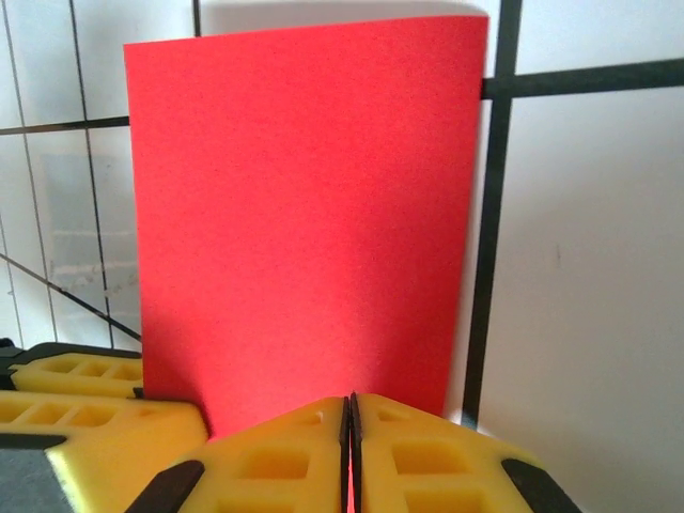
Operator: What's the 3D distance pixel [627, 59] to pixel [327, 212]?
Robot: 0.06 m.
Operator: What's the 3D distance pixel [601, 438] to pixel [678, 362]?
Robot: 0.02 m.
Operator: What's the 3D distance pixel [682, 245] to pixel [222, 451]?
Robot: 0.08 m.
